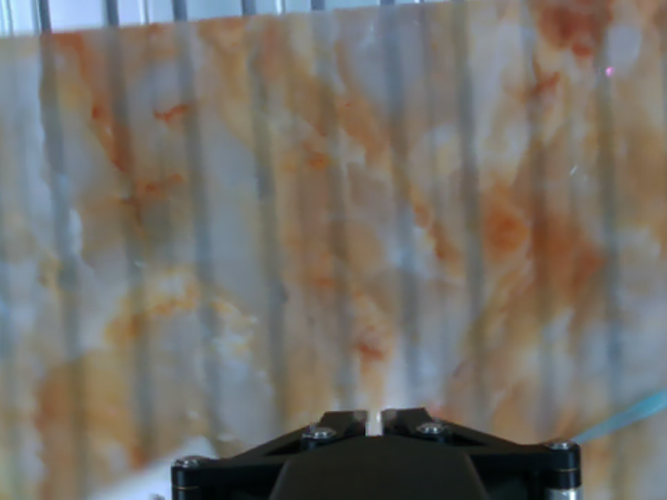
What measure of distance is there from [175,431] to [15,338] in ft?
0.363

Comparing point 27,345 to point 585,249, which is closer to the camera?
point 585,249

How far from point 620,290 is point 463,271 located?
0.311ft

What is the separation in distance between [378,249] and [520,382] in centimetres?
11.8

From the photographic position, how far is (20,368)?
394 millimetres

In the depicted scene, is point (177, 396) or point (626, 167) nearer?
point (626, 167)

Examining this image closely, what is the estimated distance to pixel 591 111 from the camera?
36.2 centimetres

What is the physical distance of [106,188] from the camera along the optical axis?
1.266 ft

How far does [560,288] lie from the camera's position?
0.367m

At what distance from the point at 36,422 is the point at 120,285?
0.099m

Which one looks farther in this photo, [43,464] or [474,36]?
[43,464]

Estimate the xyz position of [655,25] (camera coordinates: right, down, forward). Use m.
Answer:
(0.188, -0.131, 0.357)

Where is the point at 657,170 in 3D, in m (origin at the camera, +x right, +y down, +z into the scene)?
(0.192, -0.047, 0.360)

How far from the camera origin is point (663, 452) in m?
0.367

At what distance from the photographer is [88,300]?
1.277 feet

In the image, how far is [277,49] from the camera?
14.76 inches

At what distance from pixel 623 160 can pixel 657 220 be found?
0.041m

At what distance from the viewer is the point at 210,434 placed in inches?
15.23

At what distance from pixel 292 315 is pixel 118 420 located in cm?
12.3

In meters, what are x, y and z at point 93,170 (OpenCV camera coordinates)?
(-0.141, -0.047, 0.386)

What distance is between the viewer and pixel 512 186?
0.367 m
